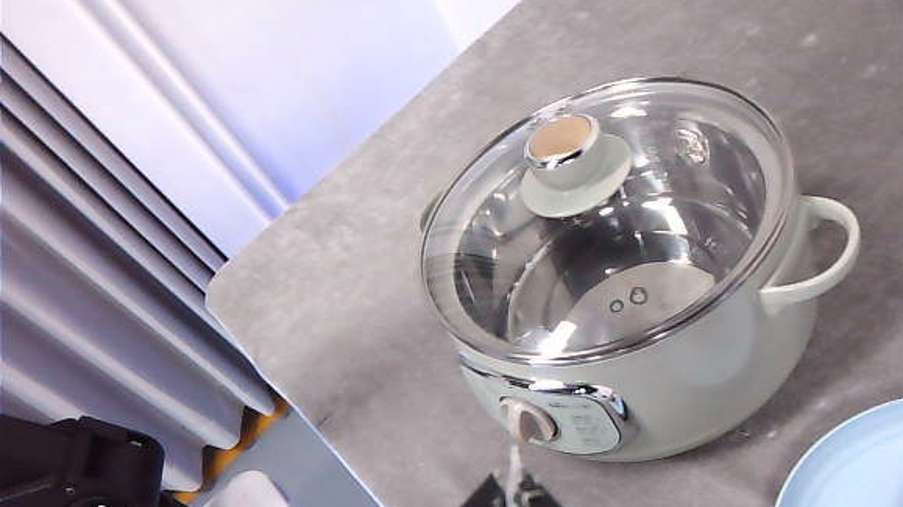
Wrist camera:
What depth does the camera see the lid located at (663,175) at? 50.6 centimeters
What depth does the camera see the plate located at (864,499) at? 40.4 centimeters
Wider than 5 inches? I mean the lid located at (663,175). Yes
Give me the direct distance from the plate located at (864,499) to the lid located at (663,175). 25.3 centimeters
